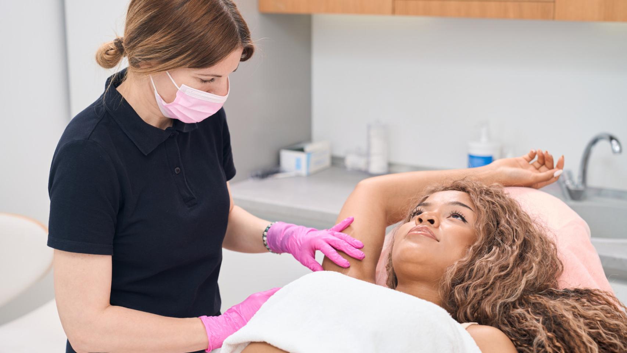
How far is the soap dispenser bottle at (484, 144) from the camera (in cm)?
229.1
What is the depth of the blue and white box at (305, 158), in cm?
261.3
